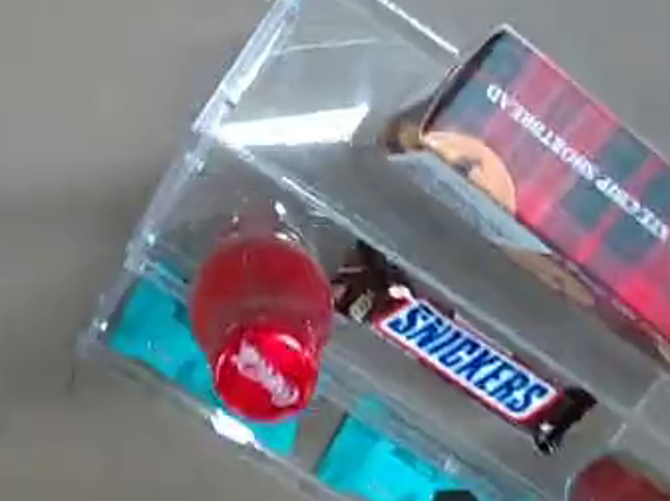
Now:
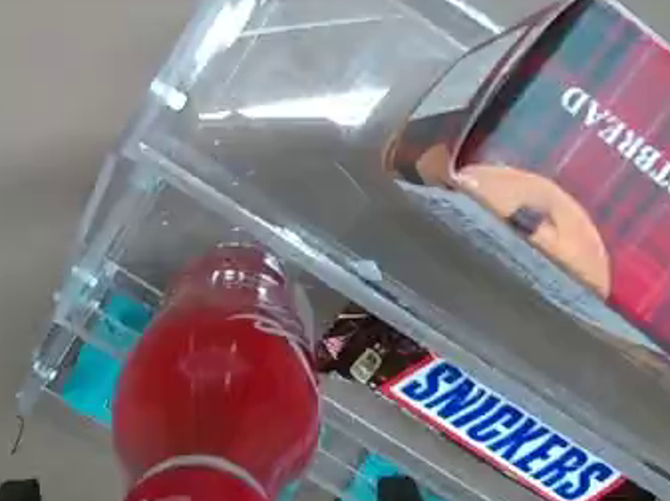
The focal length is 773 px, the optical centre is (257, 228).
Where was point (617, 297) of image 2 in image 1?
[520, 213]
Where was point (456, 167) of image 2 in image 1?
[423, 133]
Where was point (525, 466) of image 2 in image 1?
[483, 385]
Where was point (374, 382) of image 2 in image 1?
[367, 319]
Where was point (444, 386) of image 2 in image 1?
[420, 323]
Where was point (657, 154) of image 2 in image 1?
[543, 126]
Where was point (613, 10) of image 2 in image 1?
[516, 40]
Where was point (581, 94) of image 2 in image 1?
[497, 89]
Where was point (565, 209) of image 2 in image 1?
[490, 159]
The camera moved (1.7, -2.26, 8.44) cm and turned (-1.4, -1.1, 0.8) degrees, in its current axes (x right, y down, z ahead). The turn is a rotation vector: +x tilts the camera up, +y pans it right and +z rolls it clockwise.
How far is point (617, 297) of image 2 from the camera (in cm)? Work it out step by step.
Same point in image 1: (520, 213)
Lens distortion: small
Without the rotation = (520, 213) rotated by (1.4, 1.1, -0.8) degrees = (537, 190)
Disparity in y = 190 - 297 = -107 px
Pixels from centre = 190 - 228 = -38 px
Depth = (focal length * move down - pixels from centre * move ahead) / disparity = (773 * (-2.26) - (-38) * 8.44) / (-107) = (-1746.98 - (-320.72)) / (-107) = -1426.26 / (-107) = 13.3 cm
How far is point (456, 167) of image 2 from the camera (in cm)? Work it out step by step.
Same point in image 1: (423, 133)
Lens distortion: small
Without the rotation = (423, 133) rotated by (1.4, 1.1, -0.8) degrees = (438, 111)
Disparity in y = 111 - 167 = -56 px
Pixels from centre = 111 - 228 = -117 px
Depth = (focal length * move down - pixels from centre * move ahead) / disparity = (773 * (-2.26) - (-117) * 8.44) / (-56) = (-1746.98 - (-987.48)) / (-56) = -759.5 / (-56) = 13.6 cm
